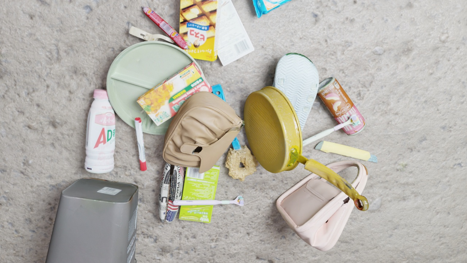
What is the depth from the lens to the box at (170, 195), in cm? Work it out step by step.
Edge pixels: (174, 165), (167, 221)
Physical size parallel to the image plane: about 14.5 cm
Size in pixels = sqrt((174 - 167)^2 + (221 - 165)^2) = 56 px
Focal length: about 330 px
Depth = focal length * physical size / size in pixels = 330 * 14.5 / 56 = 85.4 cm
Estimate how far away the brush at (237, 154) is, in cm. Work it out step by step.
Edge pixels: (212, 85), (253, 173)
Physical size parallel to the image plane: about 24.2 cm
Size in pixels = sqrt((253 - 212)^2 + (173 - 85)^2) = 97 px
Depth = focal length * physical size / size in pixels = 330 * 24.2 / 97 = 82.3 cm
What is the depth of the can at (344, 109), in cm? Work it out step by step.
Edge pixels: (322, 80), (358, 132)
Physical size parallel to the image plane: about 15.5 cm
Size in pixels = sqrt((358 - 322)^2 + (132 - 80)^2) = 63 px
Depth = focal length * physical size / size in pixels = 330 * 15.5 / 63 = 81.2 cm
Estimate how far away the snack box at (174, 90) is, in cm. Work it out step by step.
Edge pixels: (146, 113), (203, 75)
Physical size parallel to the image plane: about 15.6 cm
Size in pixels = sqrt((203 - 146)^2 + (113 - 75)^2) = 69 px
Depth = focal length * physical size / size in pixels = 330 * 15.6 / 69 = 74.6 cm
